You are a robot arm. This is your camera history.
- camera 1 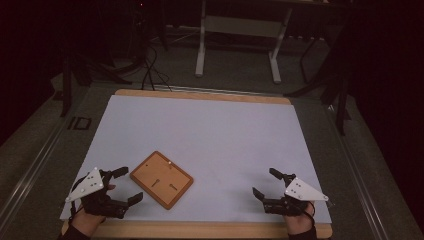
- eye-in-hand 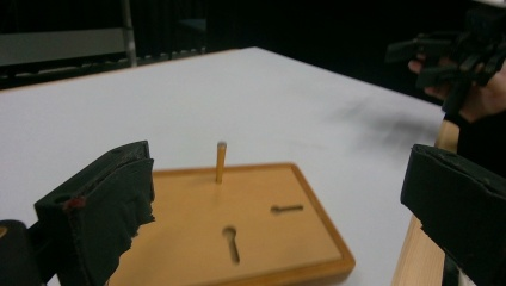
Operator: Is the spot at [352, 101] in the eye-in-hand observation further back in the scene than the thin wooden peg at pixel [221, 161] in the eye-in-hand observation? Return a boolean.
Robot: true
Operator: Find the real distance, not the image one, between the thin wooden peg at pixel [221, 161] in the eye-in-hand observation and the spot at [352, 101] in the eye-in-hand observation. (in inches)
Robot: 14.3
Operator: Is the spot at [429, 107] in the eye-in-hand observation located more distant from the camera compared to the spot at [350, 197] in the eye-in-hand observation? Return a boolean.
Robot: true
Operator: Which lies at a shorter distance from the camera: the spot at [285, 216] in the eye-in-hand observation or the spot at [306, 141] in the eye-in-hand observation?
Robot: spot at [285, 216] in the eye-in-hand observation
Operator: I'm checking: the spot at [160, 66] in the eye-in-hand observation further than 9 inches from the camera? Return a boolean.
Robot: true
